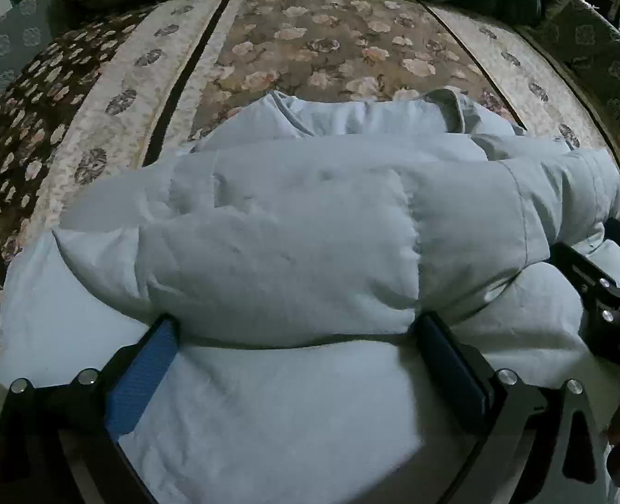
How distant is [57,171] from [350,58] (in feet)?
1.24

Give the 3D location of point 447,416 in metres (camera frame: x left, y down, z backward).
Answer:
(-0.050, 0.059, -0.082)

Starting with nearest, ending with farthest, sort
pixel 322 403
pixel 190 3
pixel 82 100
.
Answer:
1. pixel 322 403
2. pixel 82 100
3. pixel 190 3

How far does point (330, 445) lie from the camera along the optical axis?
80 millimetres

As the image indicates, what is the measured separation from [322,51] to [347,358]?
1.132 feet

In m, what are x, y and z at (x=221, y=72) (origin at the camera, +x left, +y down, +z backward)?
(0.103, -0.214, -0.281)

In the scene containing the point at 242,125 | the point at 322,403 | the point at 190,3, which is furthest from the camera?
the point at 190,3

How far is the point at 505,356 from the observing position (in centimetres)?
9.4

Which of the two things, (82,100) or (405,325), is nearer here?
(405,325)

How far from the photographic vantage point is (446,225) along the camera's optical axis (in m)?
0.10

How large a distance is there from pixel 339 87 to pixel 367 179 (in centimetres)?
21.7

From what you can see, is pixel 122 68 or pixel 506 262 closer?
pixel 506 262

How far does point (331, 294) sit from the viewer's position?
0.318 feet

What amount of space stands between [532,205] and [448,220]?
49 mm

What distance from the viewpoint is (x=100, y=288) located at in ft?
0.32

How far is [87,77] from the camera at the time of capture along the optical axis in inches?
11.71

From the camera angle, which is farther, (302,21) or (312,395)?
(302,21)

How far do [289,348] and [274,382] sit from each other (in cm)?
1.5

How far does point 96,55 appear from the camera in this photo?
324 millimetres

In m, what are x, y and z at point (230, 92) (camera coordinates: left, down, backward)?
(0.084, -0.171, -0.266)

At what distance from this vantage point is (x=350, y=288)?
97 millimetres

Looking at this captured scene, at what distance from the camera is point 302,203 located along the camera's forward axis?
3.91 inches

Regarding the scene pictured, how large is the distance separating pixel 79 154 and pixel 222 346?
30.1 centimetres
